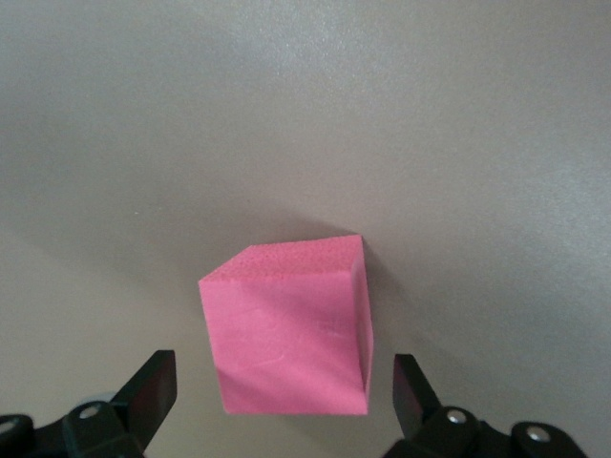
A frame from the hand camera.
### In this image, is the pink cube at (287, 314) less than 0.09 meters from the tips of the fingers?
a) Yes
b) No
a) Yes

